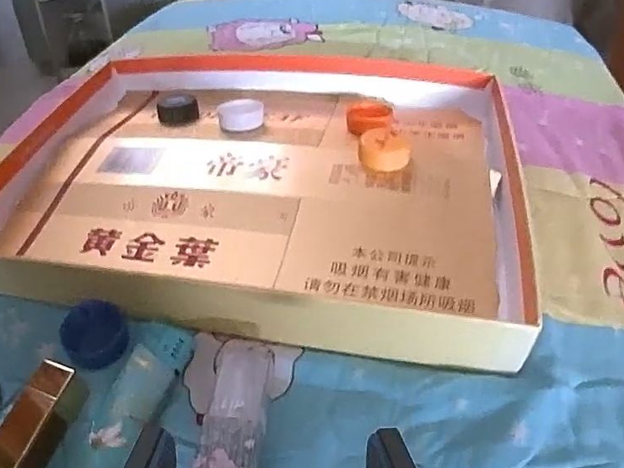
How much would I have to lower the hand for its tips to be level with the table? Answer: 53 millimeters
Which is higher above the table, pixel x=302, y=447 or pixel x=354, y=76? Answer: pixel x=354, y=76
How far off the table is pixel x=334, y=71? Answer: 24 millimeters
